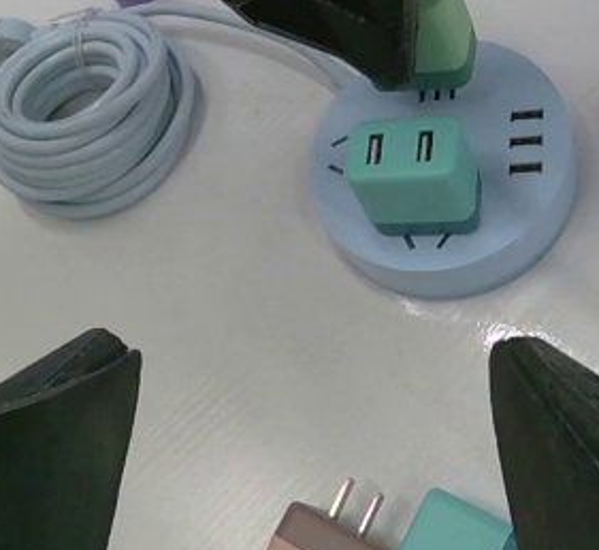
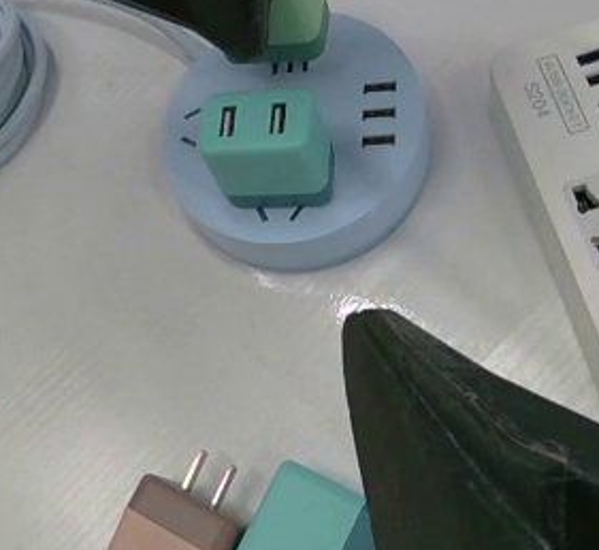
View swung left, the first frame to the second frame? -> no
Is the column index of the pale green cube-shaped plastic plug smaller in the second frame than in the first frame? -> yes
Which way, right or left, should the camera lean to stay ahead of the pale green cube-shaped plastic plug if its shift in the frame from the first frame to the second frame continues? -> left
